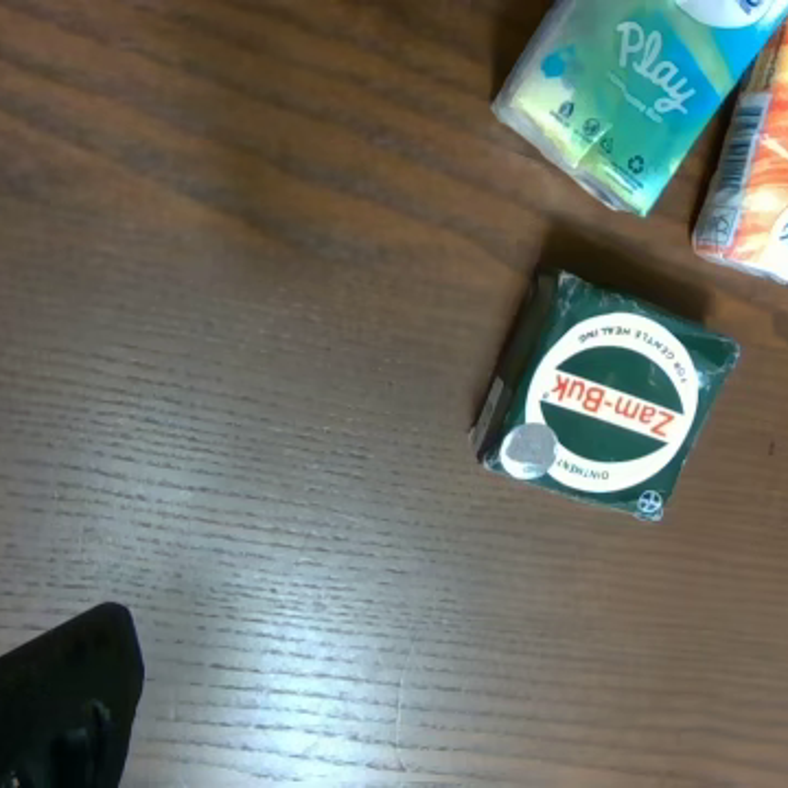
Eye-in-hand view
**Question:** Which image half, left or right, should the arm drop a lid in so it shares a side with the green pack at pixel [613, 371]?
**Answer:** right

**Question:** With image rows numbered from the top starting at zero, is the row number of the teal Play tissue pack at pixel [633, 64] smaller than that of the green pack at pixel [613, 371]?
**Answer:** yes

